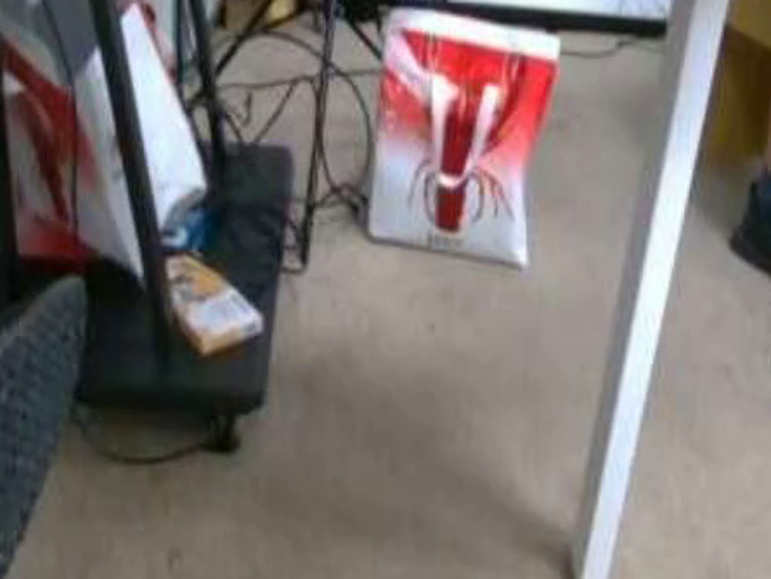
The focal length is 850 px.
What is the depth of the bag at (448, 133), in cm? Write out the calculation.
Real size ≈ 27.3 cm
Endpoints: (379, 123), (533, 147)
Size in the image = sqrt((533 - 379)^2 + (147 - 123)^2) = 156 px
Distance from the camera = focal length * real size / size in the image = 850 * 27.3 / 156 = 148.8 cm
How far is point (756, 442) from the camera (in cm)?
118.4
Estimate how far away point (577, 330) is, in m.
1.391
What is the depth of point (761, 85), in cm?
203.5
